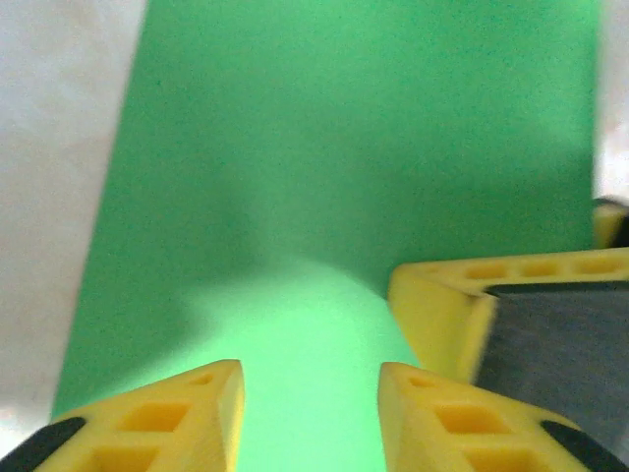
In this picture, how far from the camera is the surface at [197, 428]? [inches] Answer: 2.4 in
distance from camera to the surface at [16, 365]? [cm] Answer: 8.2 cm
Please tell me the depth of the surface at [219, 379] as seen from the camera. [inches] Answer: 3.1 in
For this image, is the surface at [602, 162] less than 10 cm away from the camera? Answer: nope
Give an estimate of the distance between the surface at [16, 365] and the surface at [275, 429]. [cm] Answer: 7.8 cm
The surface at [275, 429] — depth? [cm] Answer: 12.8 cm
